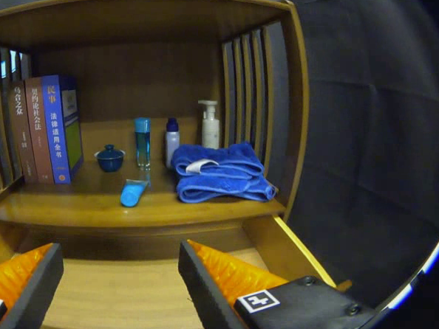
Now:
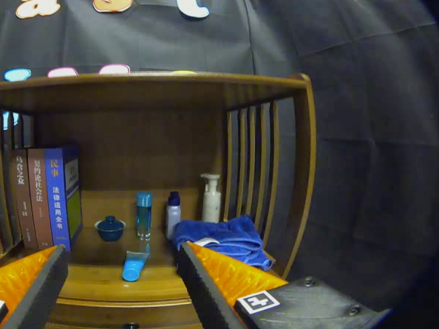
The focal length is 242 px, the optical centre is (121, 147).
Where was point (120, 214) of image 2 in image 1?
[120, 144]
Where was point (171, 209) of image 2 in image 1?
[170, 135]
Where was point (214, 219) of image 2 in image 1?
[214, 146]
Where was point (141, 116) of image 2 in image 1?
[136, 48]
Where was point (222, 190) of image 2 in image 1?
[221, 118]
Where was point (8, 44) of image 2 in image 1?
[3, 0]
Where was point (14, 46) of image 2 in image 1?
[9, 1]
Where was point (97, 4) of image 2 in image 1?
out of view
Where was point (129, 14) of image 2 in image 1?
out of view
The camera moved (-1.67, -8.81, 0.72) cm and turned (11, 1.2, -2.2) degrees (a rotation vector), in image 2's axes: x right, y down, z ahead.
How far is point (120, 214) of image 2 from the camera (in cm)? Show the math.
Same point in image 1: (120, 144)
Lens distortion: too large to triangulate
Depth ≈ 65.4 cm
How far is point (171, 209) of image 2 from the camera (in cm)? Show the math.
Same point in image 1: (170, 135)
Lens distortion: too large to triangulate
Depth ≈ 55.0 cm
